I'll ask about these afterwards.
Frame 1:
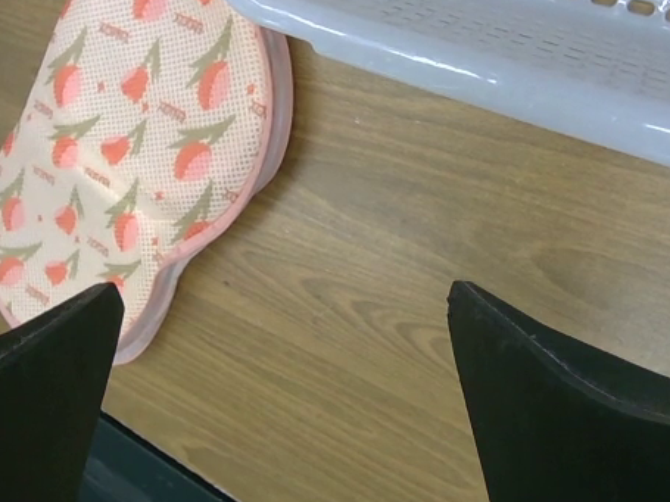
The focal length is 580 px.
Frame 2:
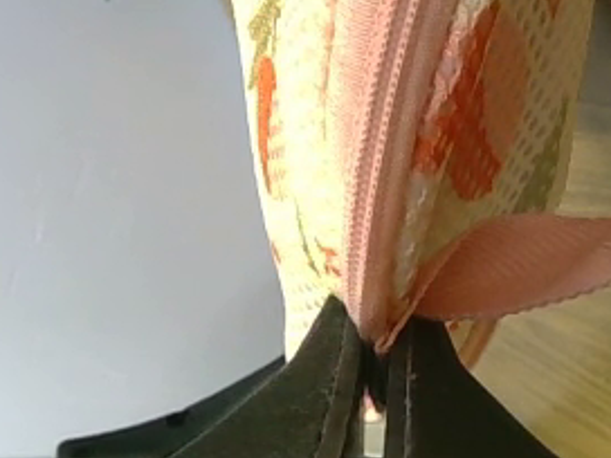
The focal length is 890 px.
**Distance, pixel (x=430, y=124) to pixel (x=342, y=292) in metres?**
0.031 m

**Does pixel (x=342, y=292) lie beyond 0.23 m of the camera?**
no

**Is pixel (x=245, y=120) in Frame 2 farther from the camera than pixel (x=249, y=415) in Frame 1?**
yes

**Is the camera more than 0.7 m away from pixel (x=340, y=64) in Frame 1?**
no

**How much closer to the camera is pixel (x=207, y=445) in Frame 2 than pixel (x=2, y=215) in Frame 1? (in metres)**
0.338 m

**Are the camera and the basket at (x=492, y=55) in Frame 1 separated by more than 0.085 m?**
yes

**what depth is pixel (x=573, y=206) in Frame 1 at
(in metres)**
0.291 m

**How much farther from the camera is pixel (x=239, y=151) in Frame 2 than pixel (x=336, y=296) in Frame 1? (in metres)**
0.413 m

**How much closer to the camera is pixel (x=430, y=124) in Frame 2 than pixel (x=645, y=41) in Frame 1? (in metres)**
0.144 m

